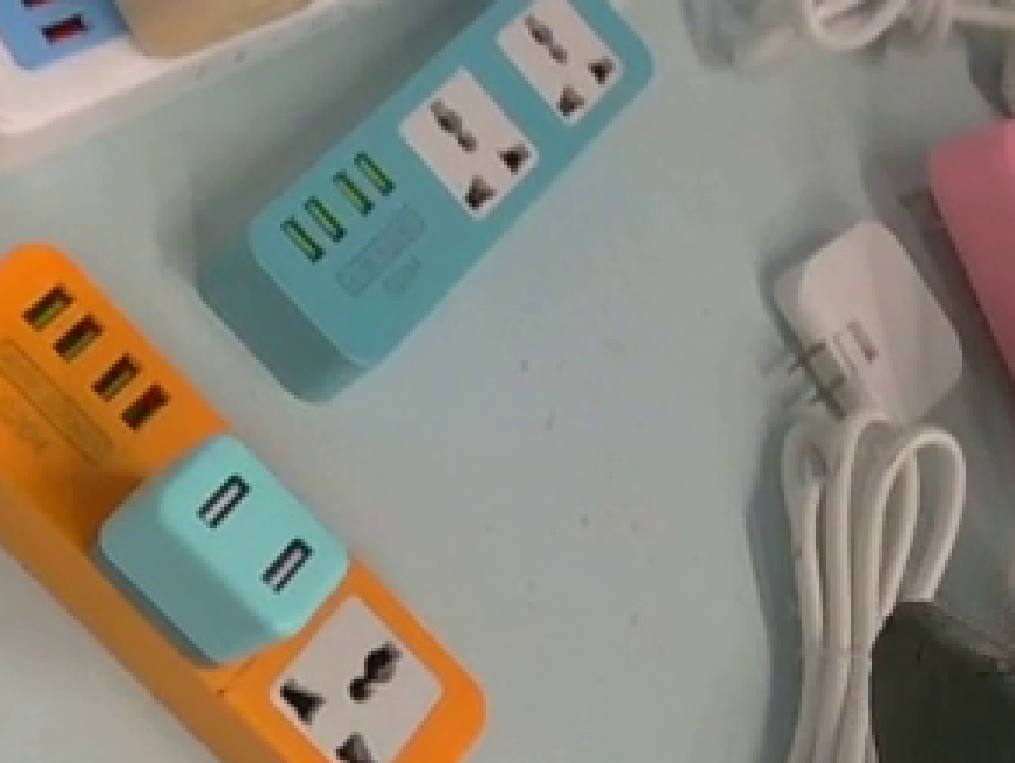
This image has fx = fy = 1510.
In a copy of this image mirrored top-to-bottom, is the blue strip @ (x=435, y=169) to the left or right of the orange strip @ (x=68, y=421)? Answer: Right
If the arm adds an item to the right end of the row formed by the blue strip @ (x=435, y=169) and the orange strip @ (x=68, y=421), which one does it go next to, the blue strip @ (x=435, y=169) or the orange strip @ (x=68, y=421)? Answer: The blue strip
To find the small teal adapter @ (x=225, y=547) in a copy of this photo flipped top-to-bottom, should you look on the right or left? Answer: Left
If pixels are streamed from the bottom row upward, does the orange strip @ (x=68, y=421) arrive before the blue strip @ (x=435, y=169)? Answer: Yes
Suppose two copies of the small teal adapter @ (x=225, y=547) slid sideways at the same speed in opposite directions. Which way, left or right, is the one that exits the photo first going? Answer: Left
